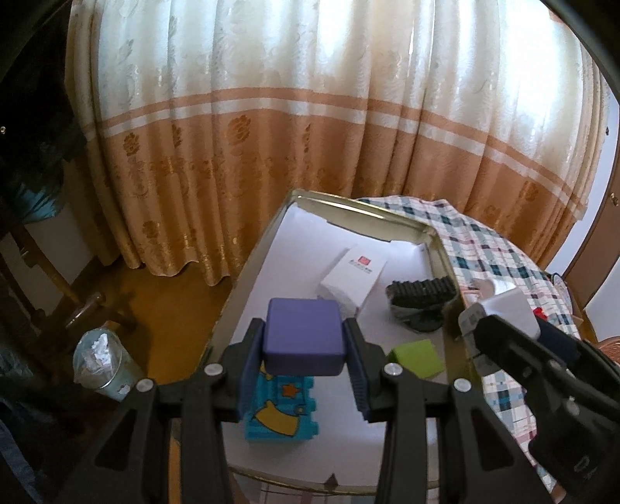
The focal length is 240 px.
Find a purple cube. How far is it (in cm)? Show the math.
Position in the image: (304, 342)
Opposite edges: (264, 336), (343, 338)
Size in the image = √((343 − 264)² + (338 − 336)²) = 79 px
Actual size ≈ 3.6 cm
Depth = focal length × actual size ÷ size in the image = 240 × 3.6 ÷ 79 = 10.9 cm
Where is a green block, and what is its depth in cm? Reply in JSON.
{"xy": [418, 358], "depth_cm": 15.2}
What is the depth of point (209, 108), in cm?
48.7
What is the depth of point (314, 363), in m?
0.10
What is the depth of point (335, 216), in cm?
30.0
